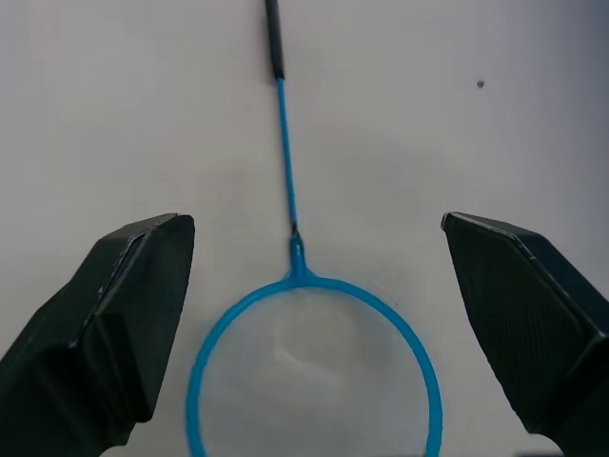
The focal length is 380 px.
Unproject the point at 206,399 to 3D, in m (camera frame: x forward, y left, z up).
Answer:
(0.111, 0.028, -0.051)

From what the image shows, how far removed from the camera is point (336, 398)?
0.371 feet

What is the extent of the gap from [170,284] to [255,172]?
0.06 meters

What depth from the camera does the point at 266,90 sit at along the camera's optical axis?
134 millimetres

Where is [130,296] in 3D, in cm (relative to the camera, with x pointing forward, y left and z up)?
(6.3, 2.9, -1.2)

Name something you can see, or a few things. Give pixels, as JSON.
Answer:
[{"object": "net", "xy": [306, 351]}]

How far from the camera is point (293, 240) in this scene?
0.12 meters

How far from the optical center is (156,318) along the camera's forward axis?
2.85 inches

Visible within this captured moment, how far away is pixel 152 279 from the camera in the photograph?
0.233 ft

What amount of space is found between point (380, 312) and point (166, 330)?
0.217 ft

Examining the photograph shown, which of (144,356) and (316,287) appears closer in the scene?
(144,356)

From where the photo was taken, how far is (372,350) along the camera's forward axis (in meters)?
0.12

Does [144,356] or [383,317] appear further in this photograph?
[383,317]

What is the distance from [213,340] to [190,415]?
0.02 meters

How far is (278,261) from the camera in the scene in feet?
0.40

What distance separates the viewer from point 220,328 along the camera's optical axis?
0.374ft
